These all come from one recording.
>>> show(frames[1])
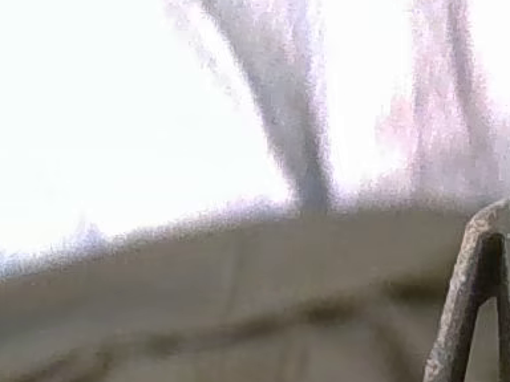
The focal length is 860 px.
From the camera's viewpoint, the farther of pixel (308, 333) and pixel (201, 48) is pixel (201, 48).
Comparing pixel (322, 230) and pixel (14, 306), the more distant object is pixel (14, 306).
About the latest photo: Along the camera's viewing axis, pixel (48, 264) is 335 mm out.
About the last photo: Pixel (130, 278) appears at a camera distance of 314 mm.
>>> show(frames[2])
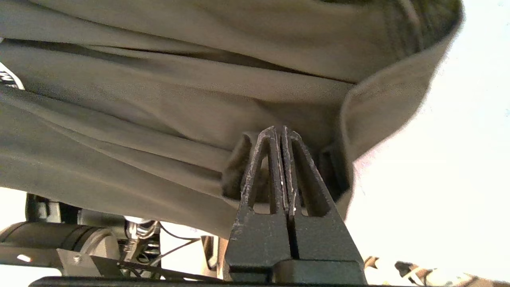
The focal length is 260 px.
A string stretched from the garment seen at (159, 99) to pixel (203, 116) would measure 30 mm.
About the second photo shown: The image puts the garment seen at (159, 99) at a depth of 168 mm.
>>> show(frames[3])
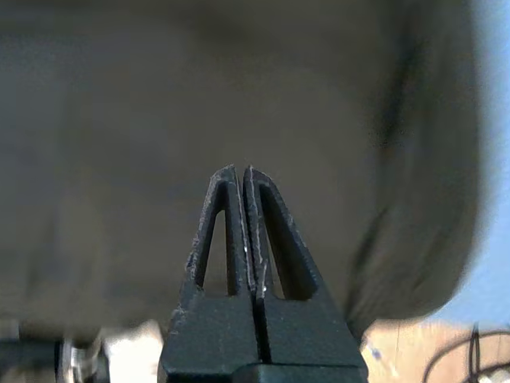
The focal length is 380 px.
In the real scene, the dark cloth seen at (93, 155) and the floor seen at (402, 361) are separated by 813 mm, point to point.
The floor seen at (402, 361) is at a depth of 820 mm.
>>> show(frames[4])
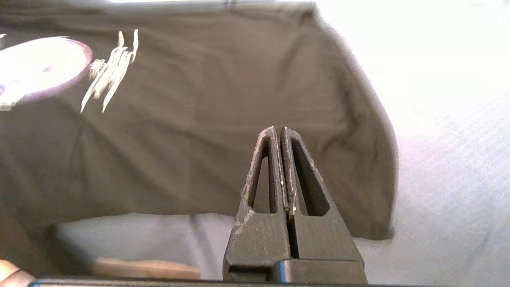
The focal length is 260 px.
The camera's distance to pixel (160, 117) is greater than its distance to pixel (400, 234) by 58 mm.
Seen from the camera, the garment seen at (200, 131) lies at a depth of 308 mm.
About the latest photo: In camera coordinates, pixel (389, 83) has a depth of 363 mm.
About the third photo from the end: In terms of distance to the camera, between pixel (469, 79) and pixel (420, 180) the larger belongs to pixel (420, 180).
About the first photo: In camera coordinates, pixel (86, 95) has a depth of 343 mm.
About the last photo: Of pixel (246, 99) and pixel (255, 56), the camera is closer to pixel (246, 99).
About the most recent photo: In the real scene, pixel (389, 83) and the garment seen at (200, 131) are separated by 274 mm, point to point.
